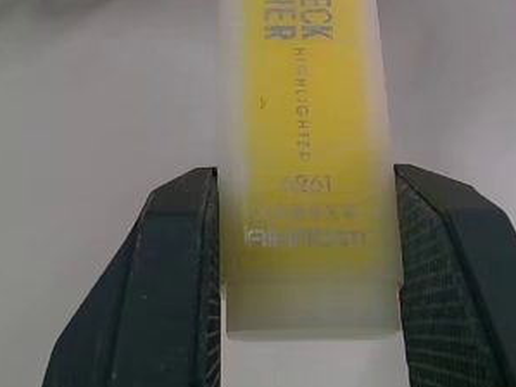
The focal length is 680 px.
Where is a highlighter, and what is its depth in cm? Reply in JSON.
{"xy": [309, 242], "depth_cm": 8.9}
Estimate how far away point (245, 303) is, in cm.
8.8
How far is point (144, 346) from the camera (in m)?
0.063
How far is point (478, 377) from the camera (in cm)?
6.2
